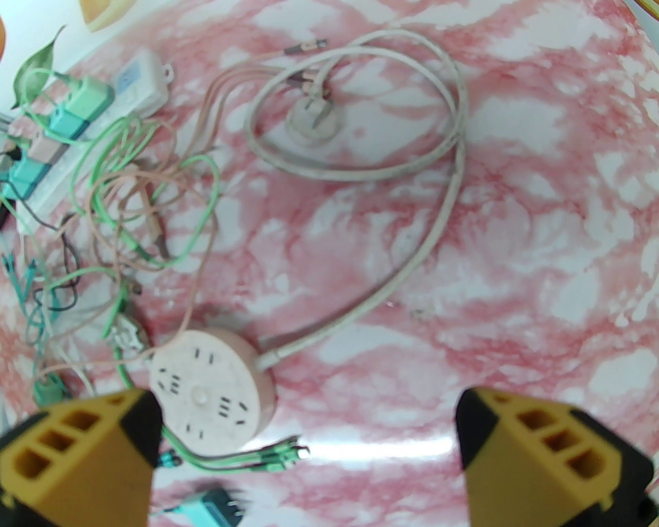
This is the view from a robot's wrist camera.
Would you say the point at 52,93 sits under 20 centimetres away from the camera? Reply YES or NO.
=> NO
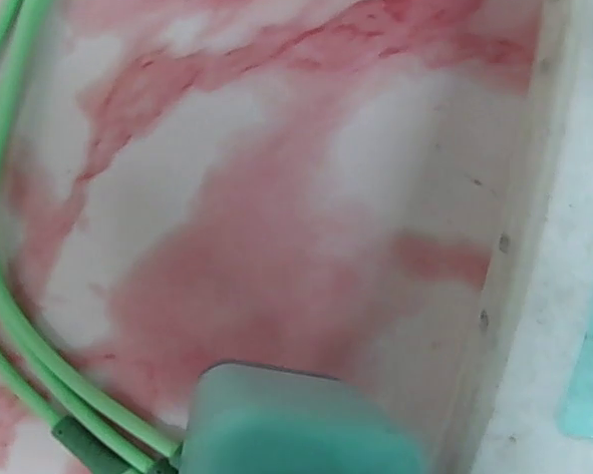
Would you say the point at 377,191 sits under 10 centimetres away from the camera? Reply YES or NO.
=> NO
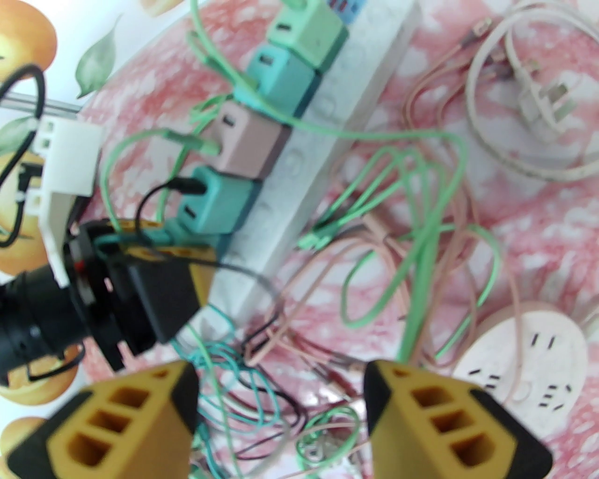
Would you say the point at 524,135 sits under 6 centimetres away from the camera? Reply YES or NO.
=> NO
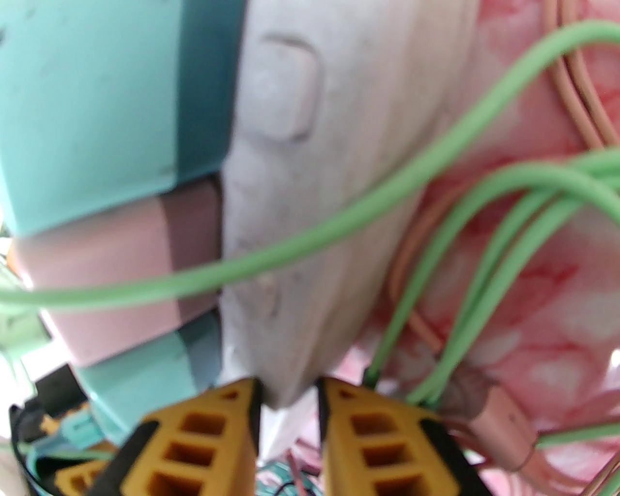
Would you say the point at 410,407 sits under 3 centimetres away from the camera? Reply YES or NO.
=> NO
